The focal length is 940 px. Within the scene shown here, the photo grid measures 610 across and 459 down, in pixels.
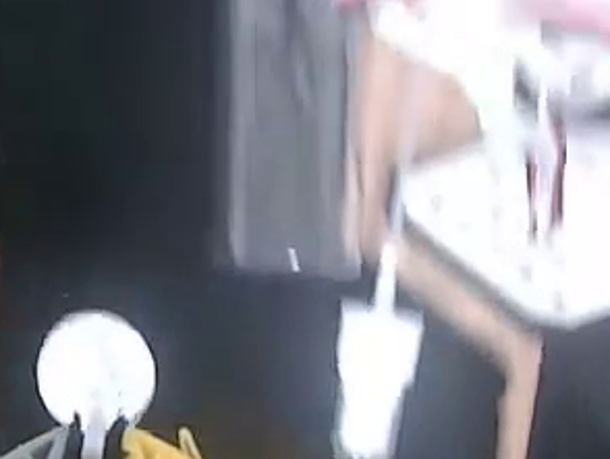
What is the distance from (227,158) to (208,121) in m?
0.013

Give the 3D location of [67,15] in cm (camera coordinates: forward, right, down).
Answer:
(30.9, -7.8, -7.0)

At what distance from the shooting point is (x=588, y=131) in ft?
0.981

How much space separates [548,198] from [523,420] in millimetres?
67

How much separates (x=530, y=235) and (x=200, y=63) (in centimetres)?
11.5

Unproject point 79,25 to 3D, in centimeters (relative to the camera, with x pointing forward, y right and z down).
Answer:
(30.9, -7.3, -6.6)

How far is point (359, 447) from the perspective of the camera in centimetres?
29.1

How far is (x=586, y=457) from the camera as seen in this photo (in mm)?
288

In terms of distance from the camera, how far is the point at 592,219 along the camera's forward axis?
0.971 feet

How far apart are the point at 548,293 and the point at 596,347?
21mm

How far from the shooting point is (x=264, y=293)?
0.978ft

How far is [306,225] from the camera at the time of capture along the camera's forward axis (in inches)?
11.79

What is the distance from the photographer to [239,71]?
0.305 m

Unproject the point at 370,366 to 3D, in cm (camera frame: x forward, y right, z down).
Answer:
(29.4, 2.0, 4.2)

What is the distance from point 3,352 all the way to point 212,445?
0.249 feet

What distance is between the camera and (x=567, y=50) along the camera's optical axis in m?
0.302

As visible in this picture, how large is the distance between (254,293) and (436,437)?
0.071 meters

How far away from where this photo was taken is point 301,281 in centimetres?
29.8
